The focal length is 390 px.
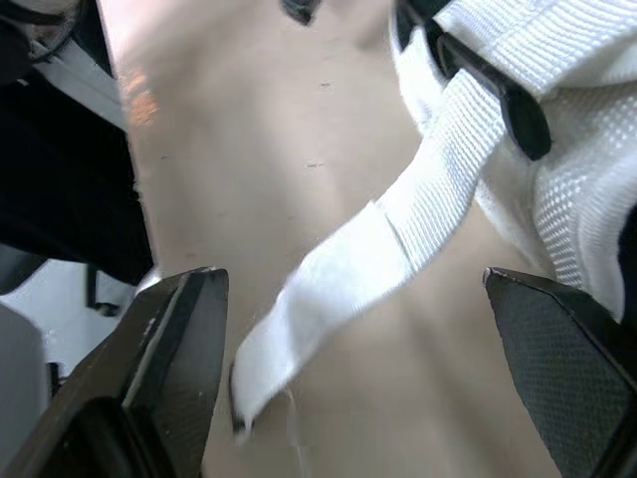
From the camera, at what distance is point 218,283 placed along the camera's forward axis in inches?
3.68

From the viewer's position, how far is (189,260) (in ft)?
0.566

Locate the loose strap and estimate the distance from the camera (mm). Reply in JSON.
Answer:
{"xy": [337, 268], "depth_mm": 112}

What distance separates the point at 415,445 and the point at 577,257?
0.064 metres

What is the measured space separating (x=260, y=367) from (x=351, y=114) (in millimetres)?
106

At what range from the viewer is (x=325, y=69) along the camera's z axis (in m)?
0.178

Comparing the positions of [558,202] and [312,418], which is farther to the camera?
[312,418]

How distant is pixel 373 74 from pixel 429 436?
0.138 metres

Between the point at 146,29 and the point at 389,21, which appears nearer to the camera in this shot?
the point at 389,21

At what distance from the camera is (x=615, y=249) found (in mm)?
72

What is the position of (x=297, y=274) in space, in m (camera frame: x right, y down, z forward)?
(-0.007, 0.011, 0.128)

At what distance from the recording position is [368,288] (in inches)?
4.14

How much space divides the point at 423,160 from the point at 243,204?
96 millimetres

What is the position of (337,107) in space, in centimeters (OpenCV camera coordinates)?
(0.8, -5.8, 16.6)

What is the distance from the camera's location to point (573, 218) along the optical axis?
79 mm

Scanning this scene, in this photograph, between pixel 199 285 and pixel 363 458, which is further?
pixel 363 458

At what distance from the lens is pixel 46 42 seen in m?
0.237

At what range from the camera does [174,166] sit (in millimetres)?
202
